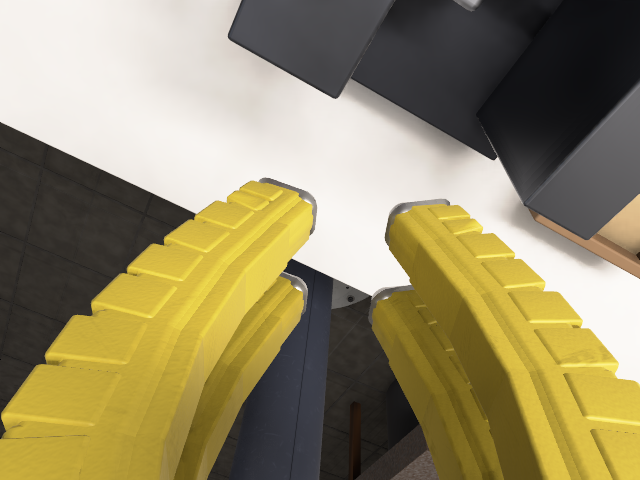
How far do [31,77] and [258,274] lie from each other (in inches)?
13.25

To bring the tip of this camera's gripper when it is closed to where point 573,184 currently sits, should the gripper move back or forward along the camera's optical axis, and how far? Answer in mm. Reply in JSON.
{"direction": "forward", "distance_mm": 68}

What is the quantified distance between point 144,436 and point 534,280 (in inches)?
3.30

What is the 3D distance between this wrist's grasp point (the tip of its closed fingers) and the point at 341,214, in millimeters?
257

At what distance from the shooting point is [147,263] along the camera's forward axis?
9.8 centimetres

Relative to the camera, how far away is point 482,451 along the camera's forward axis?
0.344 ft

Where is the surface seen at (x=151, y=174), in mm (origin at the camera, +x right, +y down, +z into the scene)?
(-135, -53, 393)

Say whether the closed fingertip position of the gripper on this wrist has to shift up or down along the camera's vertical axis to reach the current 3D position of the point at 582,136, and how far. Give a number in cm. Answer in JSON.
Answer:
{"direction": "up", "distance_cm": 5.0}

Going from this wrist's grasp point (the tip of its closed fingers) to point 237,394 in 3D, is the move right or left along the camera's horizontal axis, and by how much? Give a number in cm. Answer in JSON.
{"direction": "left", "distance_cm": 2.7}

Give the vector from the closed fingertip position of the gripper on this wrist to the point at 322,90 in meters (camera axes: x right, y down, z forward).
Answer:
(-0.006, -0.068, 0.052)

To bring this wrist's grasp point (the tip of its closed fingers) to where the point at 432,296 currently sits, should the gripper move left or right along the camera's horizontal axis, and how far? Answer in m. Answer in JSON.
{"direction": "right", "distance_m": 0.019}

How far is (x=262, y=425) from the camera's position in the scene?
82.4 centimetres

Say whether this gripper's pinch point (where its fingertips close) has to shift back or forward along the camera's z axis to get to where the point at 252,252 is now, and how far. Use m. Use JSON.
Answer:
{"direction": "back", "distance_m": 0.038}

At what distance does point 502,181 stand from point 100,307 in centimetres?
34.4

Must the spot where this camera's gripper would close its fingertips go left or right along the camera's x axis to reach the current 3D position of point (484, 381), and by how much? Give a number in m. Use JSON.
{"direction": "right", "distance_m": 0.024}

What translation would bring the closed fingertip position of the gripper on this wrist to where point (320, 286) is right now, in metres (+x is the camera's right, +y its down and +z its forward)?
(-0.006, 0.102, 0.994)

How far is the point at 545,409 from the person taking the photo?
7.9 centimetres

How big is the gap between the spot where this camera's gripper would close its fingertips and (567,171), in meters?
0.124

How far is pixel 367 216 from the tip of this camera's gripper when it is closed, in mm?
258

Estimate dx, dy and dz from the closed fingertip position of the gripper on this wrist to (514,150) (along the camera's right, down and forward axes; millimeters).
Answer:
(92, -53, 104)
